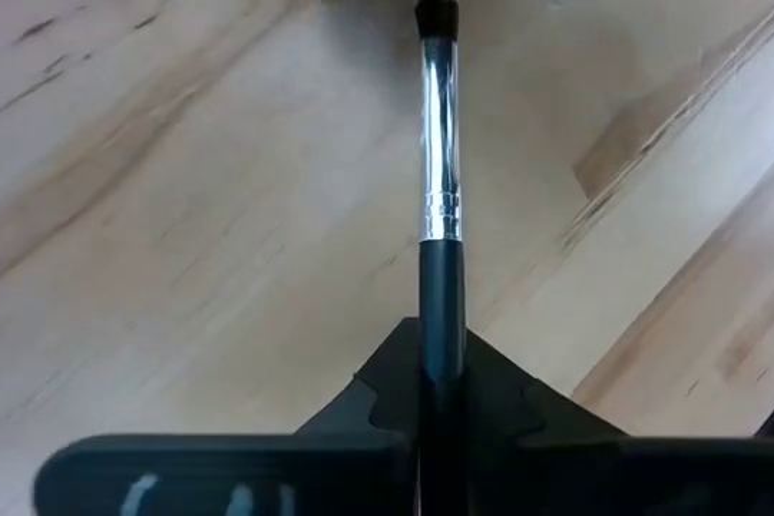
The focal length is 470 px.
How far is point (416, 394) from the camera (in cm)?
6.9
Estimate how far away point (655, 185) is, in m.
0.132
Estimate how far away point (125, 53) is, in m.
0.079
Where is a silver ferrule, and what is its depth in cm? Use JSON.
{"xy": [442, 228], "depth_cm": 8.8}
